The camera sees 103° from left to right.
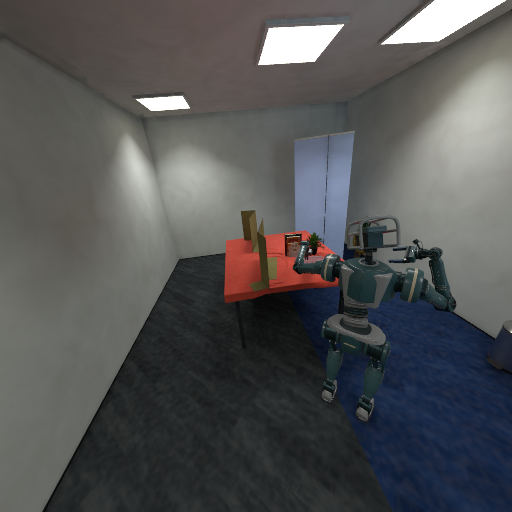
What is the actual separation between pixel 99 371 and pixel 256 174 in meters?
3.619

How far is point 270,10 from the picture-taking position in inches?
50.96

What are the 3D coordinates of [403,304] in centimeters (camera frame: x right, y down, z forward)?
(179.9, 59.2, 246.0)

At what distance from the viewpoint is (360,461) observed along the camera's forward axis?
1232 mm

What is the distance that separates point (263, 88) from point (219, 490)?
12.508 feet

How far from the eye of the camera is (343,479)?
3.838 ft

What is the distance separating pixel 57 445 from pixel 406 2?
144.96 inches

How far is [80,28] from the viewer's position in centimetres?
128.5

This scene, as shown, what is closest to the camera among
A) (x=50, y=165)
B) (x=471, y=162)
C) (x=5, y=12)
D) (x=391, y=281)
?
(x=391, y=281)

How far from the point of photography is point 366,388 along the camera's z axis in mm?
1412

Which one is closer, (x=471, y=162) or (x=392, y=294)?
(x=392, y=294)

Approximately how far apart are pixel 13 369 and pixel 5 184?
41.73 inches

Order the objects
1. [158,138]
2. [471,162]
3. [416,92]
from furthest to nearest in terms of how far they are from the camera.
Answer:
[158,138]
[416,92]
[471,162]

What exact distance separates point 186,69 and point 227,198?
2.177 metres

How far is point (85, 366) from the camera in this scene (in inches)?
62.23

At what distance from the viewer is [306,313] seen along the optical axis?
2.472m

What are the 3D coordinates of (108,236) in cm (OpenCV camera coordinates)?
(-152.0, -20.1, 207.9)

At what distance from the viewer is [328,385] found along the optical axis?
5.040 feet

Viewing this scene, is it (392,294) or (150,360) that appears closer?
(392,294)

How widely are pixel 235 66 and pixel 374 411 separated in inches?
125.85

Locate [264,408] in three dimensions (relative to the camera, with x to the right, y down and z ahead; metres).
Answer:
(0.065, 1.172, 1.549)

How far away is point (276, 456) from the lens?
128.9cm
